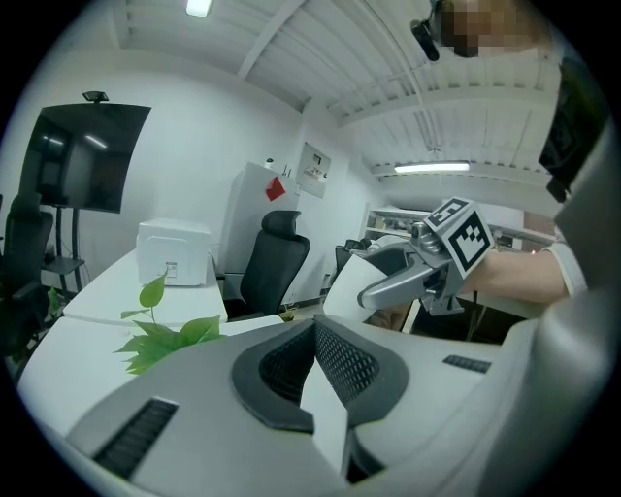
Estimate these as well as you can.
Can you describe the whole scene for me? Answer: A gripper with dark textured pads is in the foreground, near a white table with a green leafy plant. Behind it are a dark office chair, a white boxy object and a large dark screen on a stand. On the right, a person's arm is next to another gripper that has a black-and-white marker cube on it.
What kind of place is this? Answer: It looks like an office or workroom with white walls and a white ceiling.
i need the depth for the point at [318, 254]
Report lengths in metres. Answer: Maybe 2.05 metres.
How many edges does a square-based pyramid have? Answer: A square-based pyramid has eight edges.
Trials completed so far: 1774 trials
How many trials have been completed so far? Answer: 1774 trials have been completed so far.
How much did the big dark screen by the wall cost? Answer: I can't tell its price from a photo.
